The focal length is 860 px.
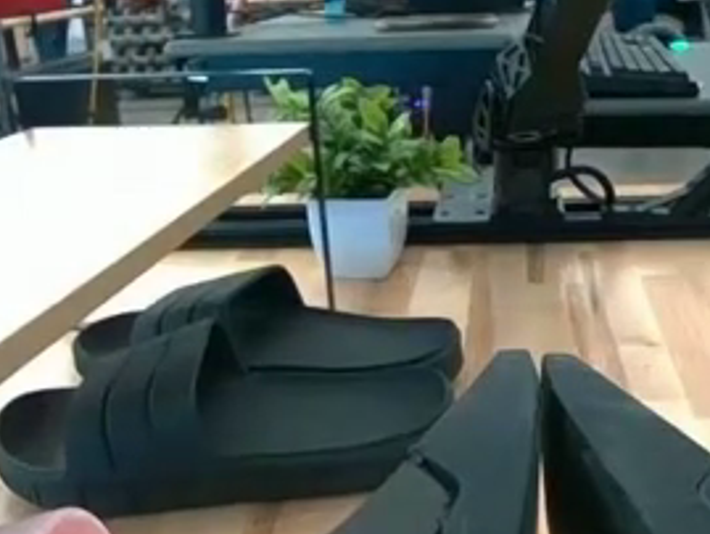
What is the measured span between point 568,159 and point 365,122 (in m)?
0.222

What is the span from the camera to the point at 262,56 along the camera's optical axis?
1118 millimetres

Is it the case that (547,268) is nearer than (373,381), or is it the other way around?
(373,381)

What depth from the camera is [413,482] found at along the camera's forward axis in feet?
0.231

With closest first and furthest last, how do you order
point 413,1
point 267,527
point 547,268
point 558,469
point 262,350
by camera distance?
point 558,469, point 267,527, point 262,350, point 547,268, point 413,1

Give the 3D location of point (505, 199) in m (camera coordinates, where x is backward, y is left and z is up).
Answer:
(-0.776, -0.140, 0.062)

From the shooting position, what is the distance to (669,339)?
0.565 m

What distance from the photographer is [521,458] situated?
74 millimetres

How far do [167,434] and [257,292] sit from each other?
0.510 feet

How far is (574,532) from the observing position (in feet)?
0.268

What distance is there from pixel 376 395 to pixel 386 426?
0.122 feet

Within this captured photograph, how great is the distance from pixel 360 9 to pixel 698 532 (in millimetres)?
1448

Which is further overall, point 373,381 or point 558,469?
point 373,381

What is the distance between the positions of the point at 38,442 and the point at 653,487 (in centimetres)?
50.3

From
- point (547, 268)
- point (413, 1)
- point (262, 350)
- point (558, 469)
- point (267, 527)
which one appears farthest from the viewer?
point (413, 1)

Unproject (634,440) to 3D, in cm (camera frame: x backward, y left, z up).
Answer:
(-7.6, -2.6, -1.6)

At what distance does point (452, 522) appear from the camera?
63 mm

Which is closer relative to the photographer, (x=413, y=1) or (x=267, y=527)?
(x=267, y=527)

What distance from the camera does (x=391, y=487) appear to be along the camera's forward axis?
0.230ft

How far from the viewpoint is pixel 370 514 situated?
0.066m

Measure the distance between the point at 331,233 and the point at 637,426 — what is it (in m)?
0.626

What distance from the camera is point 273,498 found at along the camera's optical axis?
1.472 feet

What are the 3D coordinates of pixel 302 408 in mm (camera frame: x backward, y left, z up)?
(-499, 28, -80)
